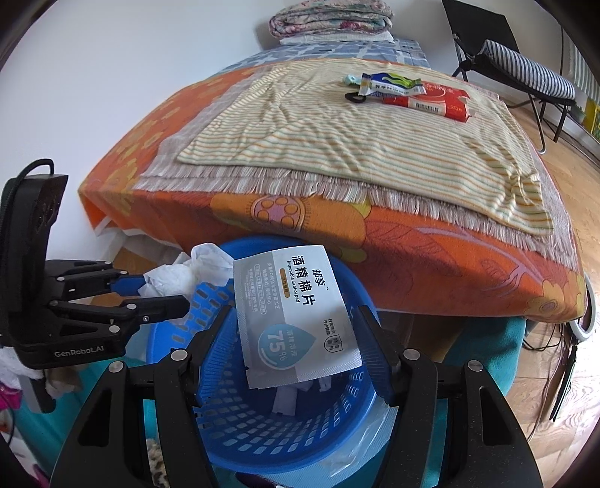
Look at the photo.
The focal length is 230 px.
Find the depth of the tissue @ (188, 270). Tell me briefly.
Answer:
About 172 millimeters.
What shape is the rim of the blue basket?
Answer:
round
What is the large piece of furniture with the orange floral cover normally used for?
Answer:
sleeping
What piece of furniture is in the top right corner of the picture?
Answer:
a black folding chair
